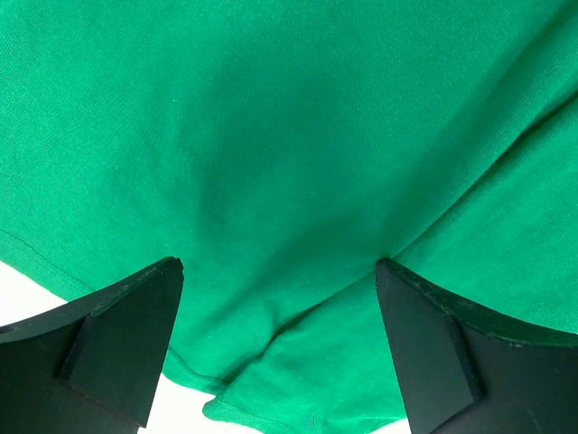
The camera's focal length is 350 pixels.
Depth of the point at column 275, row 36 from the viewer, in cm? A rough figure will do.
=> Looks like 12 cm.
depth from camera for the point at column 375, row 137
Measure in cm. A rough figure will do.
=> Depth: 13 cm.
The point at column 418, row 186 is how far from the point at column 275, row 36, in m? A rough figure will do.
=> They're about 0.08 m apart.
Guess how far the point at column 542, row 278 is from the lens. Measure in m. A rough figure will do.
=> Estimated at 0.16 m.
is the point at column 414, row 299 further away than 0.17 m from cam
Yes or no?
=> no
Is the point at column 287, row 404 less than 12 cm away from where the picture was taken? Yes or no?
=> no
